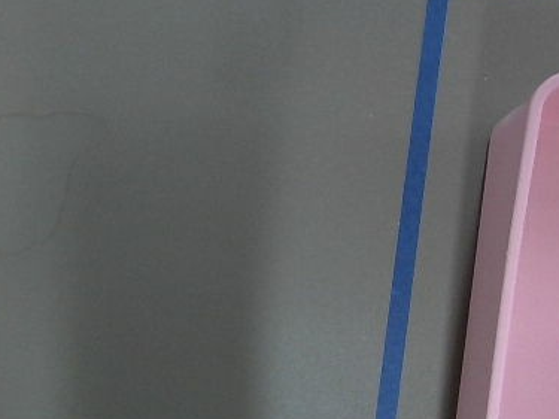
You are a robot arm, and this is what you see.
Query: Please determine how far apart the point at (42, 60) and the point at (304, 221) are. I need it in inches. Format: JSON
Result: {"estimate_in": 6}
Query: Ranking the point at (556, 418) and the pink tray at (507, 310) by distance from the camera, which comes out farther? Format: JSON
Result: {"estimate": "point at (556, 418)"}
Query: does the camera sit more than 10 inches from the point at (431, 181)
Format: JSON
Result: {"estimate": true}
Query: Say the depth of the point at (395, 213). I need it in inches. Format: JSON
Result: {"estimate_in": 13}
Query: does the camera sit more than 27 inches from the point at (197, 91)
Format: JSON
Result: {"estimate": false}
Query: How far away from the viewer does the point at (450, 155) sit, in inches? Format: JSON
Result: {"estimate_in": 13}
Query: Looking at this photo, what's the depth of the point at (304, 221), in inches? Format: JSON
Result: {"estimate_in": 13}
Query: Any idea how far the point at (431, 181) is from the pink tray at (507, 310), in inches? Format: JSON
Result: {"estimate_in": 4}
